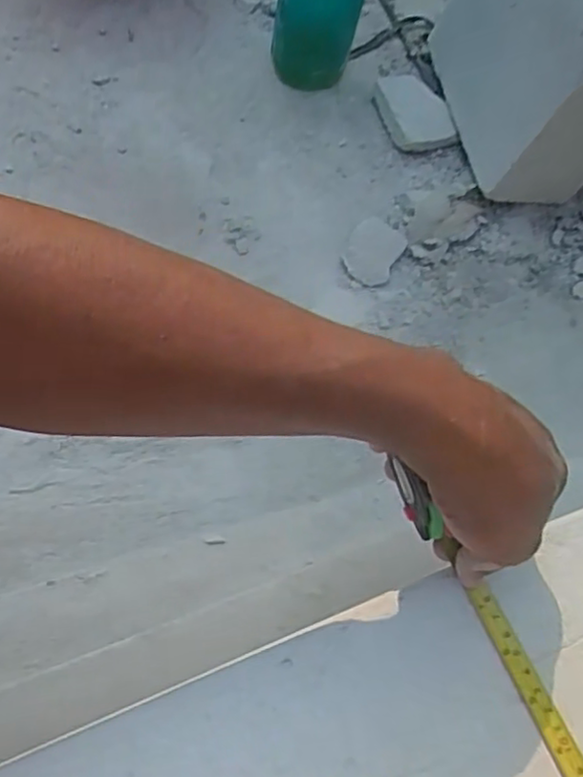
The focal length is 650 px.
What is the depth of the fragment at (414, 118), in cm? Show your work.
Opposite edges: (399, 75), (428, 151)
Real size ≈ 9.4 cm
Size in the image = √((428 - 399)² + (151 - 75)²) = 81 px
Distance from the camera = focal length · real size / size in the image = 650 · 9.4 / 81 = 75.4 cm
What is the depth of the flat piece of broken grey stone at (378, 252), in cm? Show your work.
Opposite edges: (386, 223), (355, 281)
Real size ≈ 6.9 cm
Size in the image = √((386 - 355)² + (281 - 223)²) = 66 px
Distance from the camera = focal length · real size / size in the image = 650 · 6.9 / 66 = 68.0 cm
